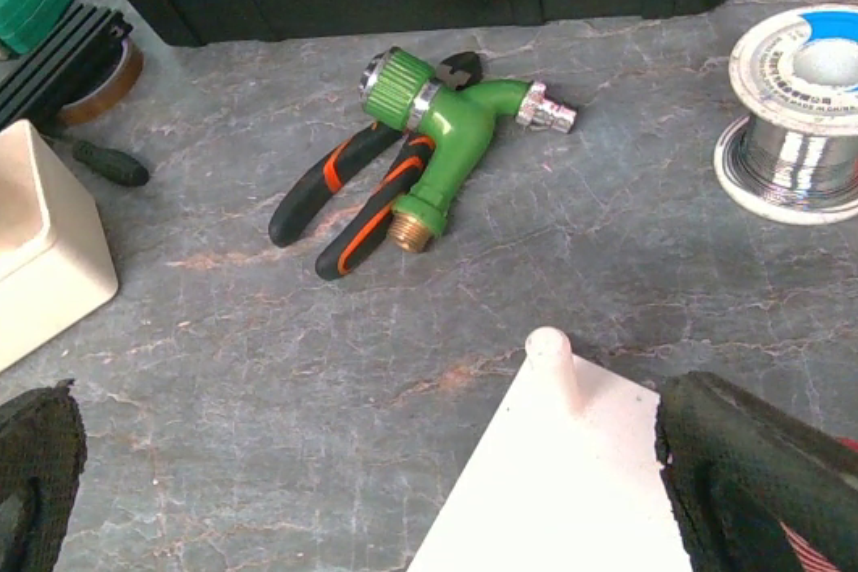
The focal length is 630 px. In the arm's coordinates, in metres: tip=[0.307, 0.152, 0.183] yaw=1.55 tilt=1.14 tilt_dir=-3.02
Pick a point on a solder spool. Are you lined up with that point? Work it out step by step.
Solder spool: at (790, 164)
Spot straight below the gripper: (498, 563)
Offset right in the picture ~ 0.136 m
Offset up in the picture ~ 0.131 m
Picture right, in the arm's axes = (cos(yaw), sin(yaw)) = (cos(1.55), sin(1.55)) = (0.021, 1.000)
Picture up, in the arm's axes = (-sin(yaw), cos(yaw)) = (-1.000, 0.021)
Move = offset right * picture right + offset up * picture up = 0.136 * (0.021, 1.000) + 0.131 * (-1.000, 0.021) = (-0.128, 0.139) m
Goal = tip + move = (0.307, 0.152) + (-0.128, 0.139) = (0.179, 0.291) m
Length of the move = sqrt((-0.128)**2 + 0.139**2) = 0.189 m
Lined up (within 0.02 m)? 0.189 >= 0.02, so no
